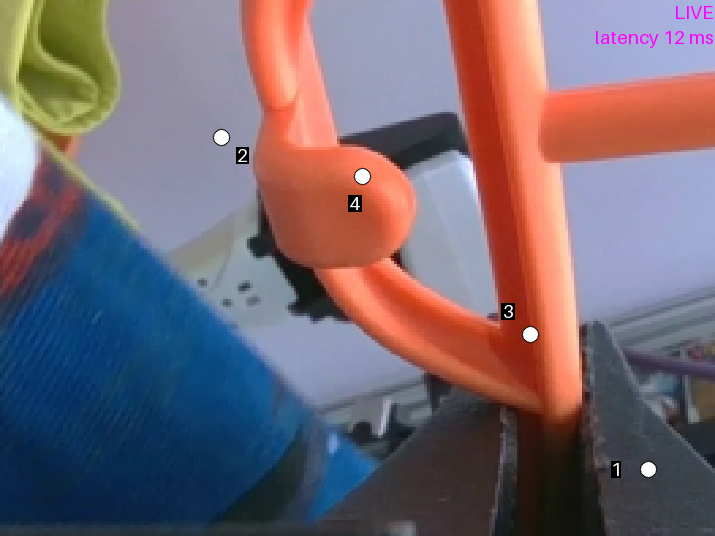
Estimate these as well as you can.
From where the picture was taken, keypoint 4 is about 9.9 cm away.
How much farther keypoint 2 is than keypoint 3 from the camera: 77.9 cm.
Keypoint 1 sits 8.8 cm from the camera.
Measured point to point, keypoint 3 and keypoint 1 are 2.0 cm apart.
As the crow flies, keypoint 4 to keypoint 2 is 79.6 cm.
